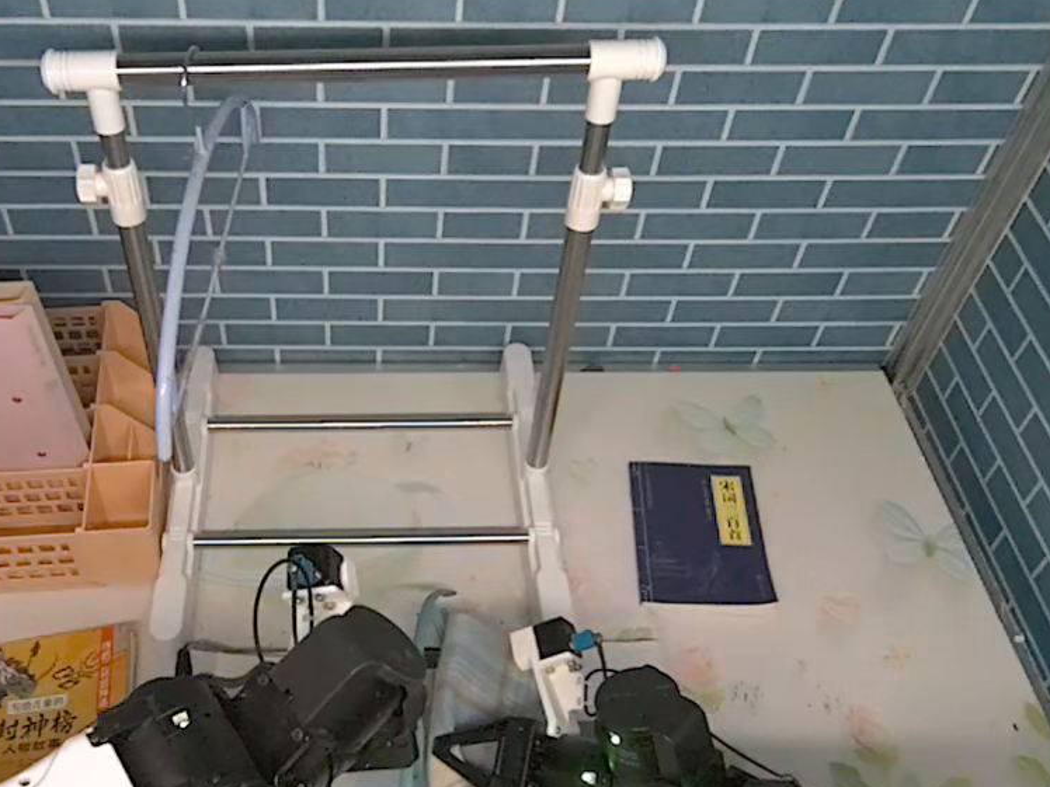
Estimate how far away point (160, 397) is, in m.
0.731
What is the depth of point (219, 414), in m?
1.190
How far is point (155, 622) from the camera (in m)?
0.972
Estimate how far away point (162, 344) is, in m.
0.731
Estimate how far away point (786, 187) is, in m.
1.075
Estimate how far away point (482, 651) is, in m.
0.914
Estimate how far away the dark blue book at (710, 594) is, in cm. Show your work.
Physical size ≈ 14.1 cm
Opposite edges: (638, 589), (782, 599)
Apparent size = √((782 − 638)² + (599 − 589)²) = 144 px
Focal length ≈ 1030 px
Depth = focal length × physical size / apparent size = 1030 × 14.1 / 144 = 100.9 cm
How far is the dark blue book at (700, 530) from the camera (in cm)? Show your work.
Physical size ≈ 13.9 cm
Opposite edges: (633, 530), (767, 530)
Apparent size = 767 − 633 = 134 px
Depth = focal length × physical size / apparent size = 1030 × 13.9 / 134 = 106.8 cm
